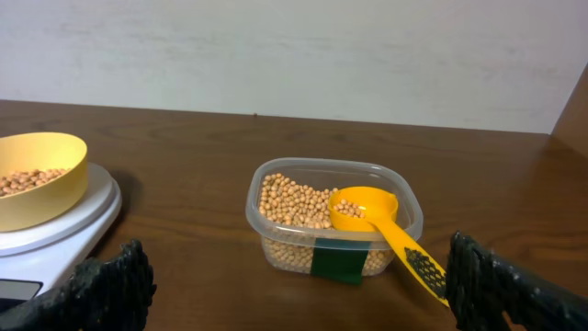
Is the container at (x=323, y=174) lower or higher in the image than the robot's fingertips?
higher
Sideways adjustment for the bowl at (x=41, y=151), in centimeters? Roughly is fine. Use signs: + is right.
-27
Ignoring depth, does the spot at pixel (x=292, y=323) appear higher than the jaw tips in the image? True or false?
false
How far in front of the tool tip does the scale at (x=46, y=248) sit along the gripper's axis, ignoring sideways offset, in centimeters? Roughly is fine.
14
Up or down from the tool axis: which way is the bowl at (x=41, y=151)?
down
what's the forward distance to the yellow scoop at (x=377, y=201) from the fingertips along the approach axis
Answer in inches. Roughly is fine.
7
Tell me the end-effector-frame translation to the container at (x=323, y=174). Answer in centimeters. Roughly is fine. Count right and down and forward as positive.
[3, 8, 23]
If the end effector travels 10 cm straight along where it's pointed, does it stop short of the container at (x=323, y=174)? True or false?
true
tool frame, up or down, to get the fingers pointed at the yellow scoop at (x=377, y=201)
down
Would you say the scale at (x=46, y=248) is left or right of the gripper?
left
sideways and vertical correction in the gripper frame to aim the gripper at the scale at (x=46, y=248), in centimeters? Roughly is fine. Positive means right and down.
[-22, 11]
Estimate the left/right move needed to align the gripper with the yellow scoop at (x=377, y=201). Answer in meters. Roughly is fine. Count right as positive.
0.08
